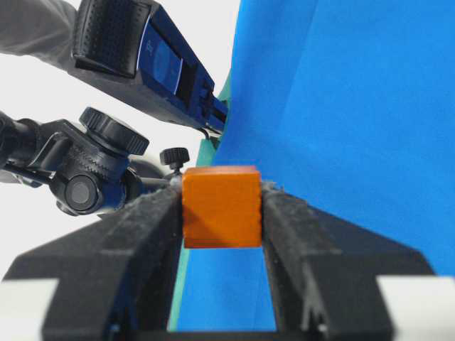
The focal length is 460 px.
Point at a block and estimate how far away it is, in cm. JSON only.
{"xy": [221, 207], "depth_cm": 13.3}
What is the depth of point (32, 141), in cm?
28.3
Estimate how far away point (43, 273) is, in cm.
8.3
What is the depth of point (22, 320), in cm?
7.8
